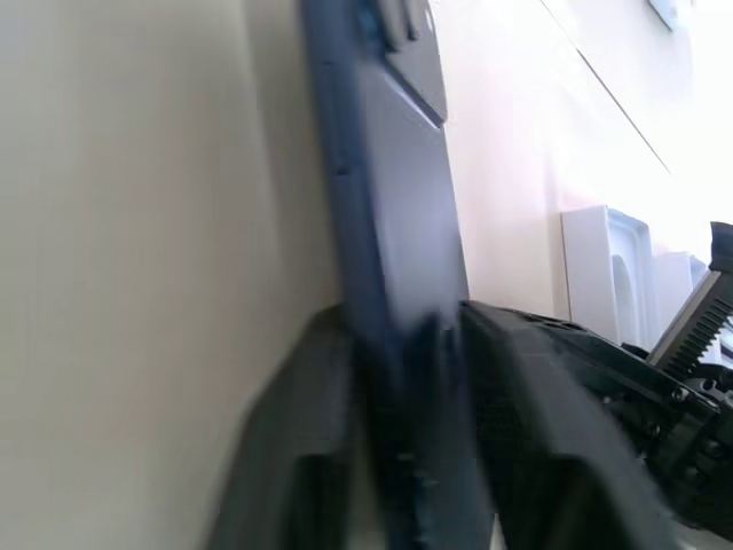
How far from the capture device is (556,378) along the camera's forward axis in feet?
0.217

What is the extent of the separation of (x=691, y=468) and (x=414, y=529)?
115 mm

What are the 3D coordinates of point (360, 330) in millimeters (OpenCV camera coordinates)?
(-1, 9, 75)

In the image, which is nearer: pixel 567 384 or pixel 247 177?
pixel 567 384

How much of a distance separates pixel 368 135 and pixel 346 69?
11 mm

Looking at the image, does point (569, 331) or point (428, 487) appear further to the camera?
point (569, 331)

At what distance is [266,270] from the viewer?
101mm

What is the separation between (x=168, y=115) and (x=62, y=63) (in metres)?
0.019

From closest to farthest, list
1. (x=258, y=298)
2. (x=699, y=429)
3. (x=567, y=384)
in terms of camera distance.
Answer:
(x=567, y=384)
(x=258, y=298)
(x=699, y=429)

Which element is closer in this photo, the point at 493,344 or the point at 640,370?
the point at 493,344

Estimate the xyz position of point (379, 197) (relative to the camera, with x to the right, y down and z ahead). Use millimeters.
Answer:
(2, -13, 76)

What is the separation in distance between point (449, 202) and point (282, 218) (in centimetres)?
4.8

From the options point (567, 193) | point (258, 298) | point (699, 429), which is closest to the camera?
point (258, 298)

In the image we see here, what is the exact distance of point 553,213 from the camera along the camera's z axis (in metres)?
0.246

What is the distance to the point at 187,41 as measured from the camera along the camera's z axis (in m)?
0.096

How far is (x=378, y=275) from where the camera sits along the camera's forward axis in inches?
2.92

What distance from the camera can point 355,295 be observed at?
0.246ft

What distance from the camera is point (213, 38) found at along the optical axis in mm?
100

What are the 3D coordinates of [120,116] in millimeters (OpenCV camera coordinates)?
(-48, -31, 86)

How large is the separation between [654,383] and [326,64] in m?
0.146

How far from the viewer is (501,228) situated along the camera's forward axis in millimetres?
197

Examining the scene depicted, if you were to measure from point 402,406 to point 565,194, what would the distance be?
0.226 m

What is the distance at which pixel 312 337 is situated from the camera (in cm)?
7.7
